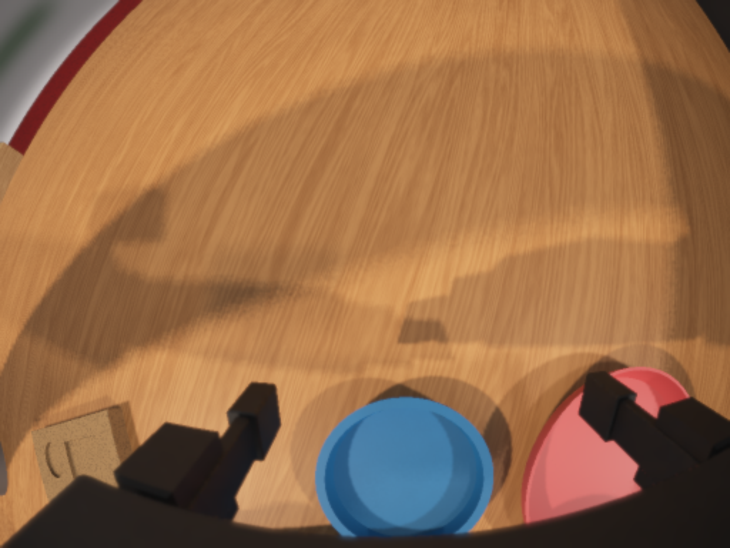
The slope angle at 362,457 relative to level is 0°.
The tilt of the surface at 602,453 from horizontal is 0°.
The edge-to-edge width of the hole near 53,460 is 1.1 inches.
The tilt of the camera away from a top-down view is 18°.
